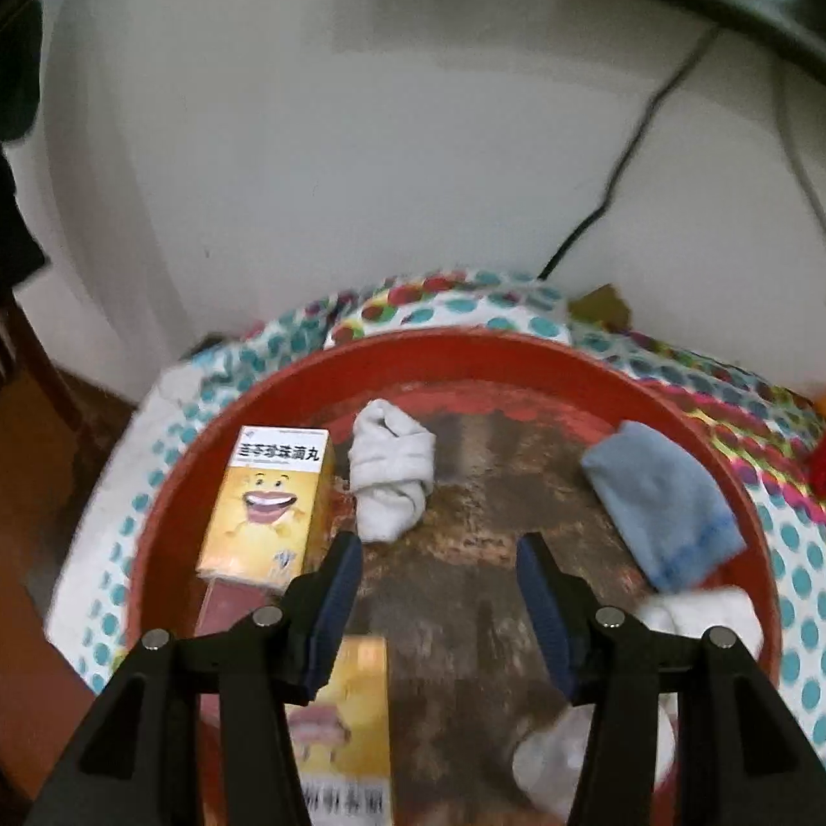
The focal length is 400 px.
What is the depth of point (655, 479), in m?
0.179
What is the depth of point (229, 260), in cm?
43.6
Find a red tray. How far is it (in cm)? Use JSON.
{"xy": [646, 405], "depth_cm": 22.3}
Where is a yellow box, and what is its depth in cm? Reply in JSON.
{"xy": [269, 505], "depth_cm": 16.8}
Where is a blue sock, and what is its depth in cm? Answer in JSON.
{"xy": [663, 505], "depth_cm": 17.6}
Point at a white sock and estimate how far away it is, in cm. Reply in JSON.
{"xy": [390, 479], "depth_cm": 17.9}
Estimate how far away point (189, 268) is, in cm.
46.7
